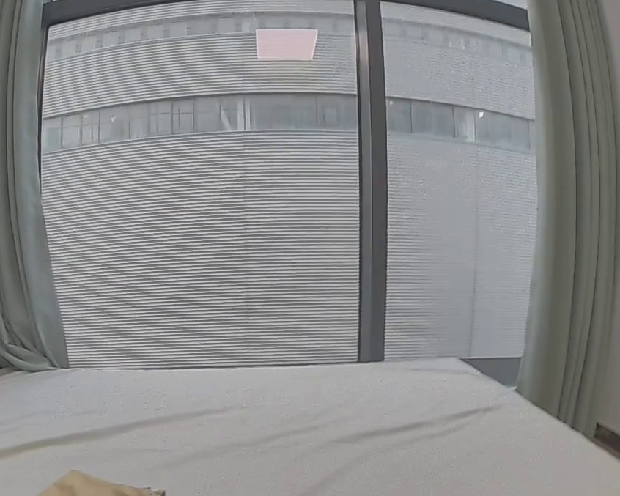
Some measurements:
In terms of depth, which comes first from the camera: the spot at pixel (x=319, y=78) or the spot at pixel (x=553, y=455)? Reply in plain English.
Answer: Going with the spot at pixel (x=553, y=455).
How much deeper does the spot at pixel (x=422, y=362) sit in the image than the spot at pixel (x=467, y=453)? Reply in plain English.
Answer: By about 0.7m.
need distance the spot at pixel (x=319, y=78) to the spot at pixel (x=422, y=362)
Reply in plain English.
Answer: Close to 1.3m.
How far does the spot at pixel (x=28, y=252) lie from the point of view of this shot? Reply in plain English.
Answer: Maybe 1.3m.
Tell me how far into the scene the spot at pixel (x=179, y=185) sits, measured from the camera. Reply in plain English.
Answer: Close to 1.5m.
If you stretched a string from the spot at pixel (x=28, y=252) straight to the spot at pixel (x=467, y=453), how long would it be? Reply in plain English.
Answer: Somewhere around 1.6m.
Can you tell if the spot at pixel (x=15, y=303) is more than 2m away from the camera?
Answer: No.
